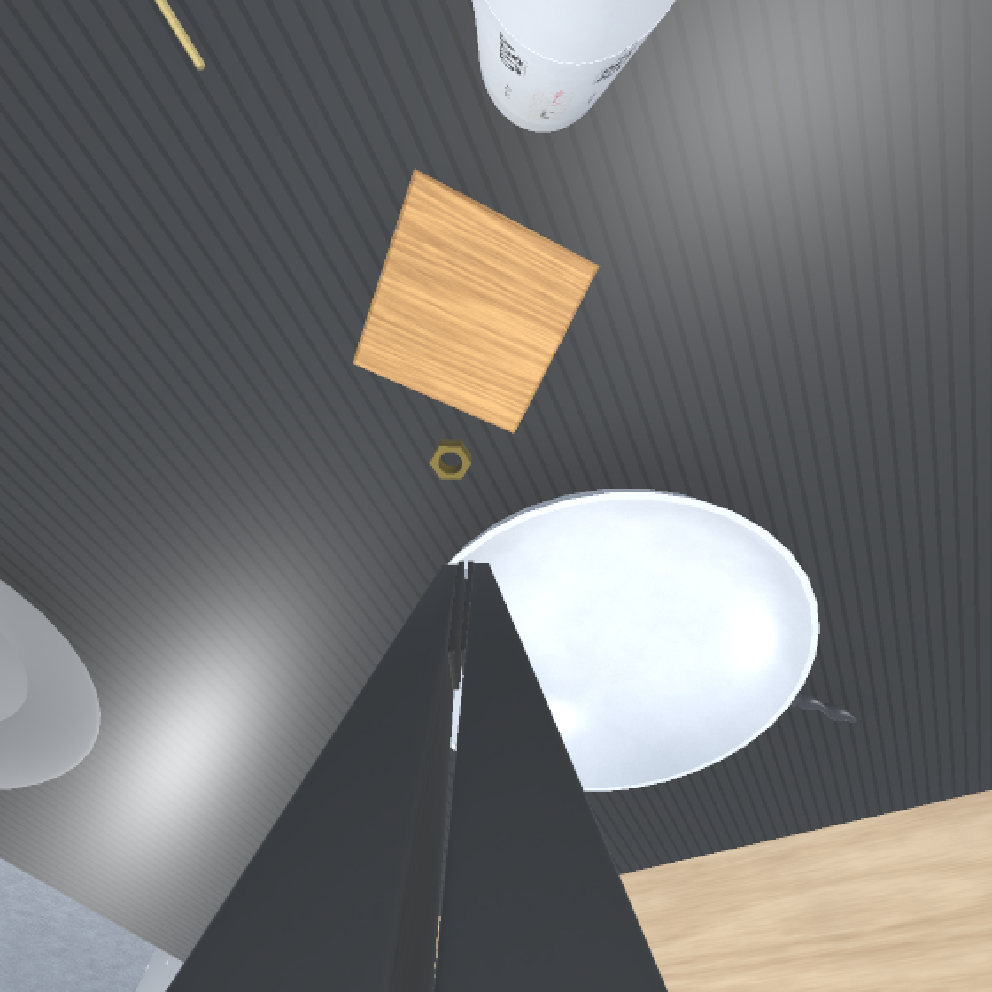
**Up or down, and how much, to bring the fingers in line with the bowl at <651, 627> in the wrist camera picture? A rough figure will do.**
12 cm down in the wrist view.

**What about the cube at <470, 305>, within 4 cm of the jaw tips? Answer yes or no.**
No

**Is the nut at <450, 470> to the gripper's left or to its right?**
The nut at <450, 470>? left.

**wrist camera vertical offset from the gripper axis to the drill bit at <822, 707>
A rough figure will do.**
Offset is 18 cm down.

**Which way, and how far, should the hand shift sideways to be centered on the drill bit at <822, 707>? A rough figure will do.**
Should be 20 cm right.

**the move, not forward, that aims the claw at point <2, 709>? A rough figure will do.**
30 cm left and 19 cm down, then it's aligned.

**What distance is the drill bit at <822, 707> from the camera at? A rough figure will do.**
Estimated at 30 cm.

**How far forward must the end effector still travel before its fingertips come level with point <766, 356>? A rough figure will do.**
Around 12 cm to go.

